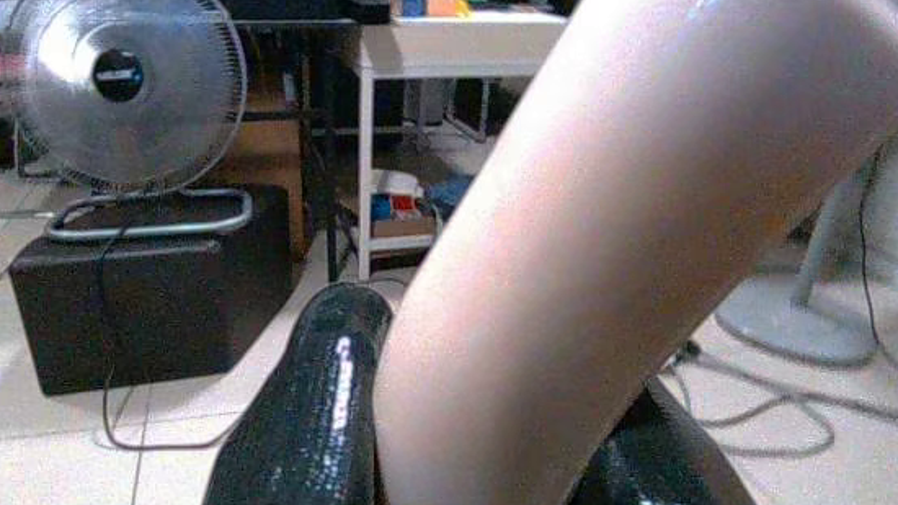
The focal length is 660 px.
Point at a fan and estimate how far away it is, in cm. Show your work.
Pixel: (123, 64)
Edges: (10, 101), (244, 84)
Span in the image = √((244 − 10)² + (101 − 84)²) = 235 px
Actual span ≈ 39.8 cm
Depth = focal length × actual span / span in the image = 660 × 39.8 / 235 = 111.8 cm
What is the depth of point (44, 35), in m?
1.106
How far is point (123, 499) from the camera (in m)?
1.025
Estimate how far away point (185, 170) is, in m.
1.188
